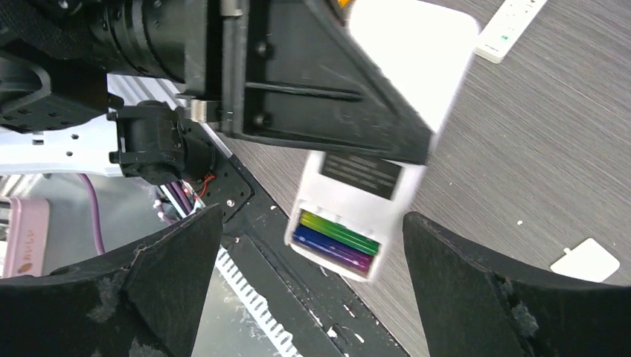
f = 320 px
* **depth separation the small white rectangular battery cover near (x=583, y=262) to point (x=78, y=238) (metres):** 0.24
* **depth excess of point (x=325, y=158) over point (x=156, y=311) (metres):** 0.06
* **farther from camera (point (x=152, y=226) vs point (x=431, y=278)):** point (x=152, y=226)
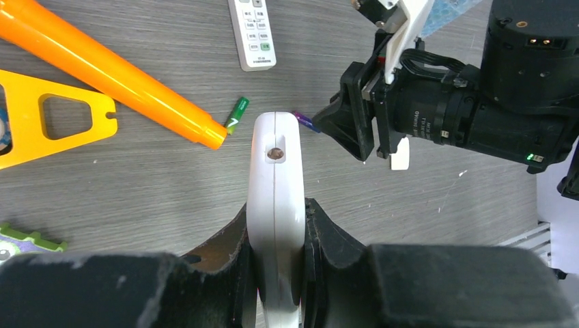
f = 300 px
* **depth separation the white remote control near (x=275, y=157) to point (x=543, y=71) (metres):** 0.05
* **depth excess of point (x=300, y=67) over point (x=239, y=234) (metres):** 0.27
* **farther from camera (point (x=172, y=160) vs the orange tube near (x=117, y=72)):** point (x=172, y=160)
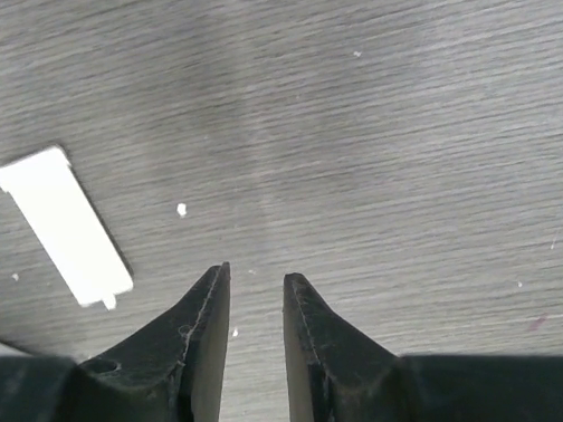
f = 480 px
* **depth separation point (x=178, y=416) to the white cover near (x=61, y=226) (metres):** 0.12
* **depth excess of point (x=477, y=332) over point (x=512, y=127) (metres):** 0.04
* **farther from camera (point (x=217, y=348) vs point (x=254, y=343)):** point (x=254, y=343)
